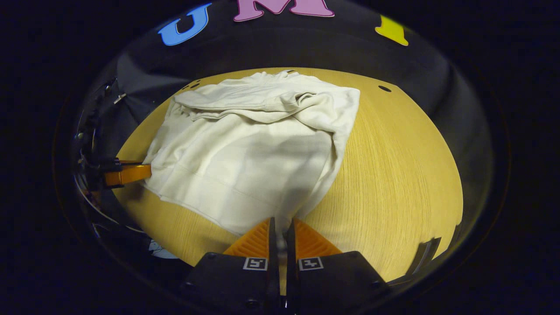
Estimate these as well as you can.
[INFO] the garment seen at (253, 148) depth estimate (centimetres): 21.2
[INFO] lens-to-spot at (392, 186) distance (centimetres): 15.3
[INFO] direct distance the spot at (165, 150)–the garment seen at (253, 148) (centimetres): 19.6
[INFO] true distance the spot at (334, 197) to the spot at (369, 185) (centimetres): 5.7
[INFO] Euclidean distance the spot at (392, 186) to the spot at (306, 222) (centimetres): 13.9
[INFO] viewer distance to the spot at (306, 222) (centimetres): 14.2
